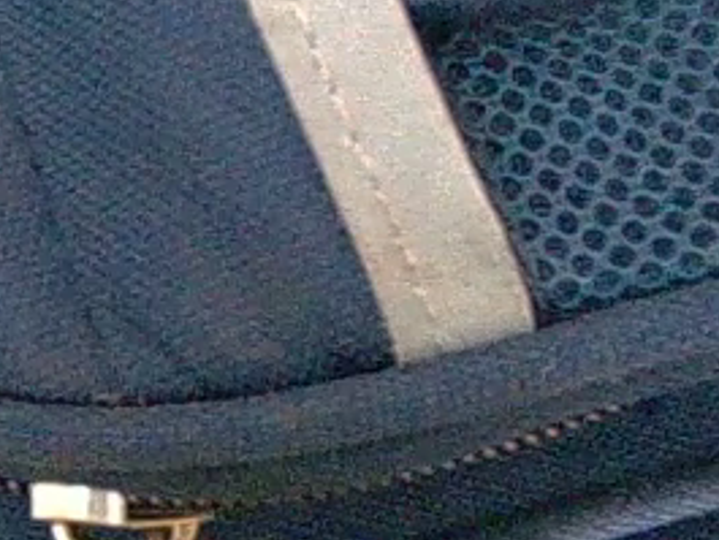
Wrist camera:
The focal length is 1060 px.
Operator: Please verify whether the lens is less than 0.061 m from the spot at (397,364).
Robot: no
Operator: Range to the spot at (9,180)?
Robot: 0.079 m
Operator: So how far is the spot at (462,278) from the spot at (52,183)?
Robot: 0.031 m
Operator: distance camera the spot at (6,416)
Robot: 0.076 m
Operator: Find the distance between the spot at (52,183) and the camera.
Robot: 0.079 m
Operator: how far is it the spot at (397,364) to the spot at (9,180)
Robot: 0.032 m
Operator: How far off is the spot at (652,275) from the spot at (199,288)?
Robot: 0.032 m
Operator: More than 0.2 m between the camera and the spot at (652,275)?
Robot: no
